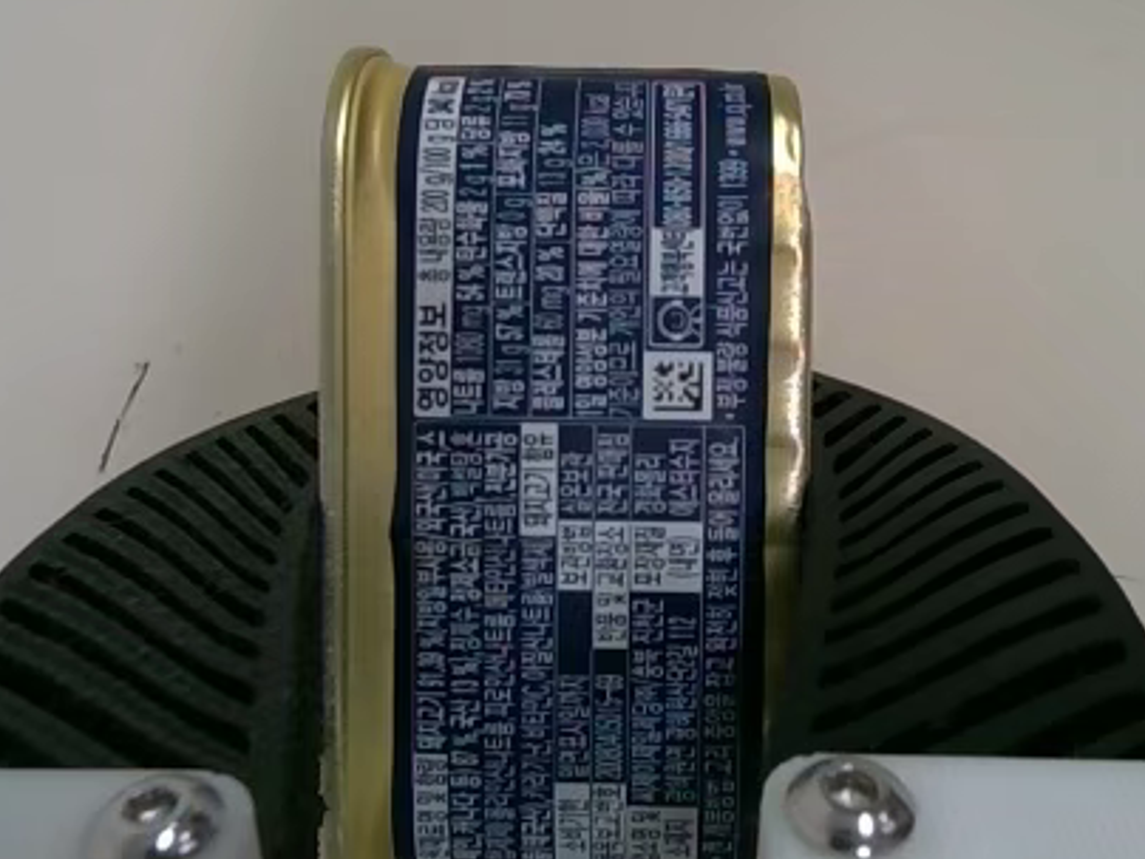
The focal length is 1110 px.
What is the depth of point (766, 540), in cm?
10.6
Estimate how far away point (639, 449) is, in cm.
10.6
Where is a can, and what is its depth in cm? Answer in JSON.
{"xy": [571, 262], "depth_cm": 10.6}
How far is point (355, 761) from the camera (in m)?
0.104
